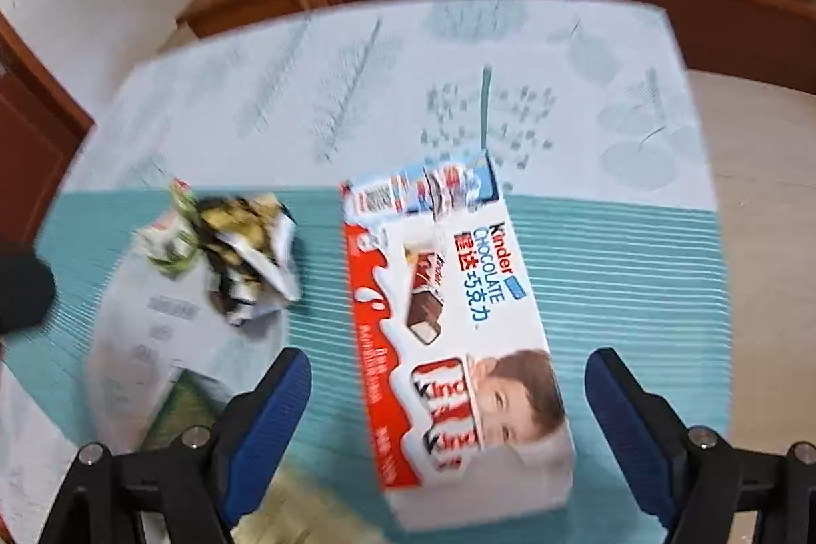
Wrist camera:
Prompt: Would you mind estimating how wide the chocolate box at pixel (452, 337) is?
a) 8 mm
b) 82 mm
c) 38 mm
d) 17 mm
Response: b

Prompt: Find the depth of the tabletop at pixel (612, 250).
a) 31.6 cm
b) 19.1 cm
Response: b

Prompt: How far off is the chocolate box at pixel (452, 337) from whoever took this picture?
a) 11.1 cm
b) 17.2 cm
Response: b

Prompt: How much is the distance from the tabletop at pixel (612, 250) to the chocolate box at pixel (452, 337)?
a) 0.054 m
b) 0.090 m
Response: b

